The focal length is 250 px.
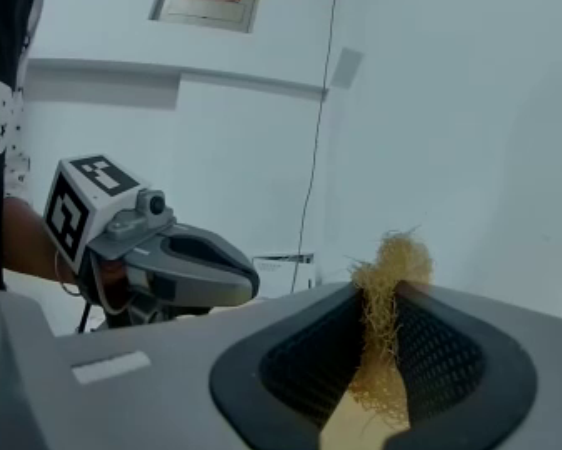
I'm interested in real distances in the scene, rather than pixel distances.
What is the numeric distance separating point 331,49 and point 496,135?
0.972 metres

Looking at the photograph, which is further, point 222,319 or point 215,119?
point 215,119

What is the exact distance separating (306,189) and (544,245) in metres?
1.051

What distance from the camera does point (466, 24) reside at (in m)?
0.366

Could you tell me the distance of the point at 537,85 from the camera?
244mm

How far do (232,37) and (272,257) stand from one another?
105.2cm

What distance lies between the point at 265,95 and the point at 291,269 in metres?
0.838

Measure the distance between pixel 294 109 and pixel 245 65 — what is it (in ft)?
0.998

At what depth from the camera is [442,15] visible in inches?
17.09

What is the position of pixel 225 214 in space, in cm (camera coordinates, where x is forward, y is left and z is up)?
(124.7, 25.6, 4.6)

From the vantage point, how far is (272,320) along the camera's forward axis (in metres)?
0.082

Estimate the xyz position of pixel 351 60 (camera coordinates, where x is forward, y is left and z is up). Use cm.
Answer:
(96.2, -27.9, 74.3)

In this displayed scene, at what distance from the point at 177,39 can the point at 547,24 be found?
1317 mm

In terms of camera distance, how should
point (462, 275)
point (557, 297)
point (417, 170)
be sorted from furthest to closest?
point (417, 170) → point (462, 275) → point (557, 297)

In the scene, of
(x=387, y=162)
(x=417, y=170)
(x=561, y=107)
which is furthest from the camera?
(x=387, y=162)

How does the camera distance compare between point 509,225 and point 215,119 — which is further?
point 215,119

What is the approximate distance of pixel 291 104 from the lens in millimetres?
1147

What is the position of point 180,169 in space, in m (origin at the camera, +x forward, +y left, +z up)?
(1.169, 0.459, 0.232)

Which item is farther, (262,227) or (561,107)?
(262,227)

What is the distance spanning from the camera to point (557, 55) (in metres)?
0.187

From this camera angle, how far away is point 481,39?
338 millimetres

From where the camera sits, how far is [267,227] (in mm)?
1286

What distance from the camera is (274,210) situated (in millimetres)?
1270
